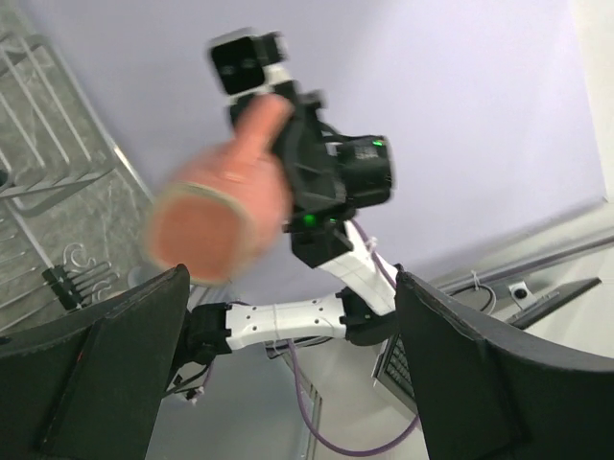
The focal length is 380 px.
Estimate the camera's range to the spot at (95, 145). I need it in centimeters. 73
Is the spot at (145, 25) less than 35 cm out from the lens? nope
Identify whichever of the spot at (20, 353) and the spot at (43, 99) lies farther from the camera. spot at (43, 99)
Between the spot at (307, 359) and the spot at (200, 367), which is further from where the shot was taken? spot at (307, 359)
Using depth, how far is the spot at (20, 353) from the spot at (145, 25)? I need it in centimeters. 82
